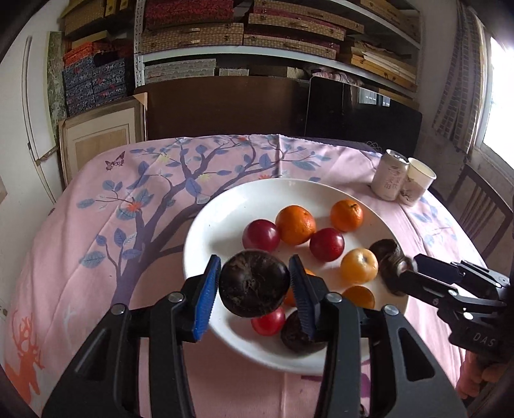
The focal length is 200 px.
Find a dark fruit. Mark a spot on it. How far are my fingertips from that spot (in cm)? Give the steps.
Where the fingertips would meet: at (253, 263), depth ≈ 13.1 cm
Dark fruit: at (254, 284), depth ≈ 10.3 cm
Forward = object depth - fingertip depth = 10.3 - 13.1 = -2.8 cm
Right of the fingertips ≈ 0.0 cm
Down from the fingertips ≈ 0.5 cm
Distance = sqrt(forward^2 + right^2 + down^2) = sqrt((-2.8)^2 + 0.0^2 + 0.5^2) = 2.8 cm
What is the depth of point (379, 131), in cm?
101.1
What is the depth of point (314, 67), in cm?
92.1
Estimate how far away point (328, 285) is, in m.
0.191
